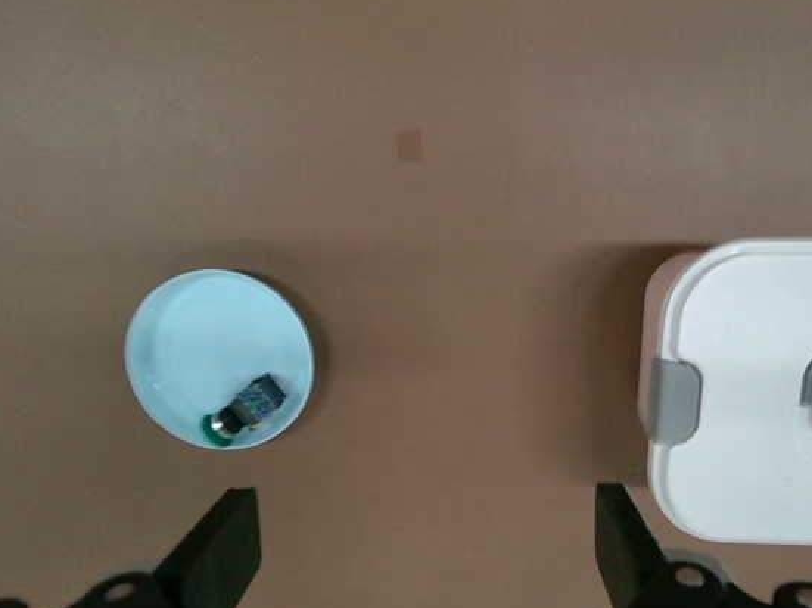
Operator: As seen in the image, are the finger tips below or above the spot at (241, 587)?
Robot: Above.
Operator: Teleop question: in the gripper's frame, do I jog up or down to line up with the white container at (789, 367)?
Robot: Down.
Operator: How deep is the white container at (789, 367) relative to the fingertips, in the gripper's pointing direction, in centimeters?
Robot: Around 25.1 centimeters.
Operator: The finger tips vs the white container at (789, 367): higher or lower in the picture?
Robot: Lower.
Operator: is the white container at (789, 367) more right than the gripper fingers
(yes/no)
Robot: Yes.
